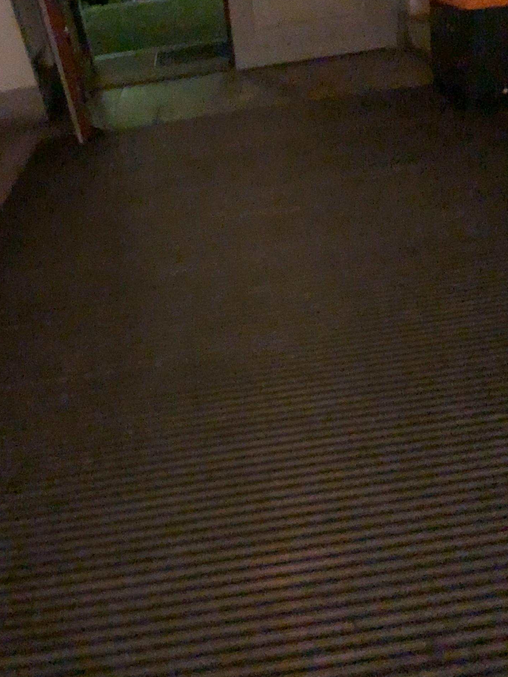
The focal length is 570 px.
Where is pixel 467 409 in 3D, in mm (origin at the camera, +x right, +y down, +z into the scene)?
(661, 220, 1778)

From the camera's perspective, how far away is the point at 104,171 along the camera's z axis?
3.83 meters

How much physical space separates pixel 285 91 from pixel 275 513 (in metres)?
4.07

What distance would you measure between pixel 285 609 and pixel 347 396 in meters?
0.73

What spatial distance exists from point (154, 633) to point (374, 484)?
685 millimetres

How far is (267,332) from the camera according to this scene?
7.25 feet

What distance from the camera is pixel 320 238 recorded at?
2.74 meters

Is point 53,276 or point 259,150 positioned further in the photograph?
point 259,150

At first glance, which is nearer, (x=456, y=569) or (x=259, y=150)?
(x=456, y=569)

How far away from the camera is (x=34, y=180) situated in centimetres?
387

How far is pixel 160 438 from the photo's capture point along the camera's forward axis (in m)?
1.84

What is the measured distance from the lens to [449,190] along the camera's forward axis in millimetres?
2985

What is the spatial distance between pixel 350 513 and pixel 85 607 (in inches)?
27.9

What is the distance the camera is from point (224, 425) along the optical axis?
6.09 feet

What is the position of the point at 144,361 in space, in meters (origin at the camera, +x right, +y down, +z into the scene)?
(-0.41, 0.09, 2.15)

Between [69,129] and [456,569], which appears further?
[69,129]

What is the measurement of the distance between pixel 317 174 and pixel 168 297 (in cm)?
139

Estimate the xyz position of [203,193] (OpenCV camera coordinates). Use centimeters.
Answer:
(-30, -85, 333)

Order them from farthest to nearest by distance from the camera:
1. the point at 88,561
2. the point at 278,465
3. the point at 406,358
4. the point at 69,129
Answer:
the point at 69,129 → the point at 406,358 → the point at 278,465 → the point at 88,561

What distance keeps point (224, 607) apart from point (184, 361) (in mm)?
952

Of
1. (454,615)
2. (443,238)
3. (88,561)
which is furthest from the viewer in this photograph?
(443,238)

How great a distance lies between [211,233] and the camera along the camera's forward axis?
9.55 ft

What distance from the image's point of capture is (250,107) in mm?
4536
